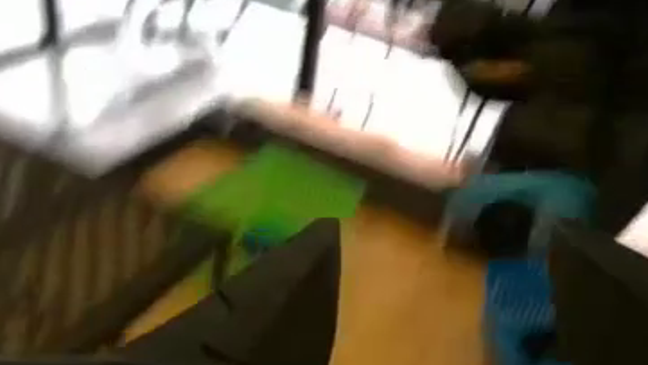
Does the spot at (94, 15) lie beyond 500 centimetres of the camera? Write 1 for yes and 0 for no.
0
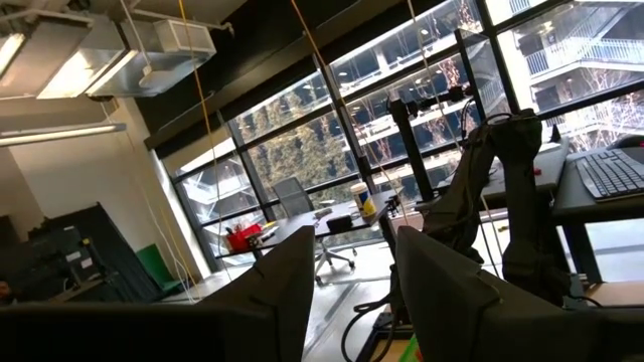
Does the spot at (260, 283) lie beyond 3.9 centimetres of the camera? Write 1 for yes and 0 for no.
1
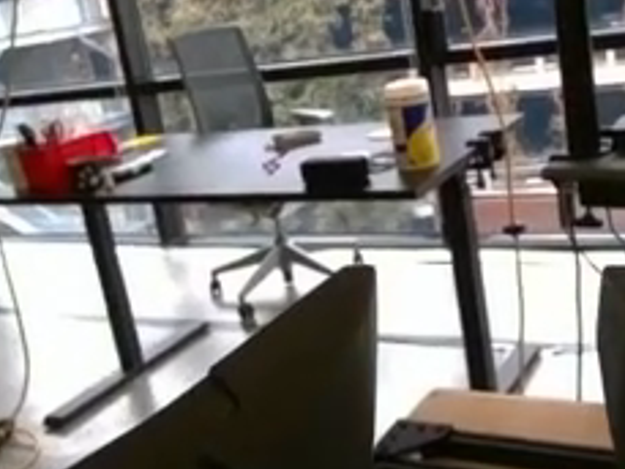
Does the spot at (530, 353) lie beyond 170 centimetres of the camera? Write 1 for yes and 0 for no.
1
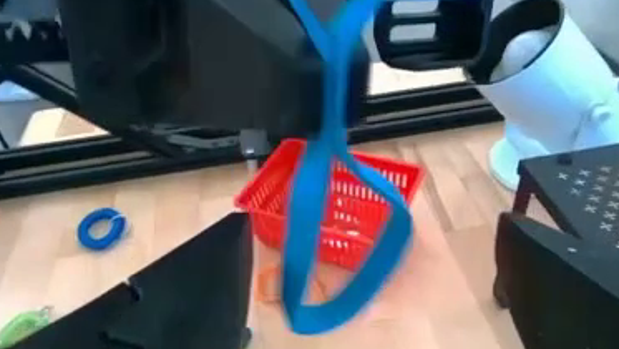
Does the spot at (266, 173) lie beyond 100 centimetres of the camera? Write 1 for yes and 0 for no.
0
